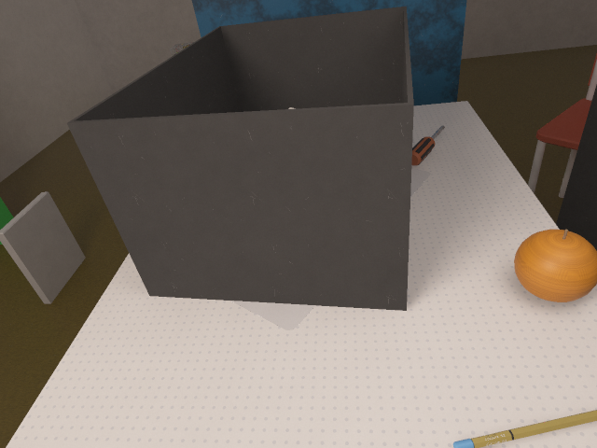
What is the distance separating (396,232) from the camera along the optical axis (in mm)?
371

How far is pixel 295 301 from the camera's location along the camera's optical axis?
1.480ft

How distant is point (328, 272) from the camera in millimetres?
416

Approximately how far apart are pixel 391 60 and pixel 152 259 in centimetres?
47.7

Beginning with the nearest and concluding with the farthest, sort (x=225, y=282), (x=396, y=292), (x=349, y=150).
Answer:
(x=349, y=150), (x=396, y=292), (x=225, y=282)

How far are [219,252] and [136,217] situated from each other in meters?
0.092

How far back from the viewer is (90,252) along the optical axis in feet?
6.671

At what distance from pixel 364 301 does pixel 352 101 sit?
404 millimetres

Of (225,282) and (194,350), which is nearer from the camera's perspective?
(194,350)

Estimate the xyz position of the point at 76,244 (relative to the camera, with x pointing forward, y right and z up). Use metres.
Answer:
(1.932, -1.045, -0.094)

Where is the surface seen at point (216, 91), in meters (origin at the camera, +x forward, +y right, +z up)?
(0.665, -0.132, 0.215)

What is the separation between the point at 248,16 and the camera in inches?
35.78

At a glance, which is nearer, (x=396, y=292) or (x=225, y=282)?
(x=396, y=292)

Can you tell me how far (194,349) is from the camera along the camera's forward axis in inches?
16.61

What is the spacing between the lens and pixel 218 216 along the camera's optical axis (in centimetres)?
39.9

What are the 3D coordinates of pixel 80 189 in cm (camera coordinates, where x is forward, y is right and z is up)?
(260.6, -138.0, 21.6)

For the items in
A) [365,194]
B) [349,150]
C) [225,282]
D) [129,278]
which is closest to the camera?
[349,150]

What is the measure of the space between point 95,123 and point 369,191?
0.248 meters

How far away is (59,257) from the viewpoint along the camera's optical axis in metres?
1.819

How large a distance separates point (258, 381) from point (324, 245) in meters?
0.141

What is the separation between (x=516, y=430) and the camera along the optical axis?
311 millimetres

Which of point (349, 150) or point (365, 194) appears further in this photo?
point (365, 194)

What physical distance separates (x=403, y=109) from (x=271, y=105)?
0.474 m
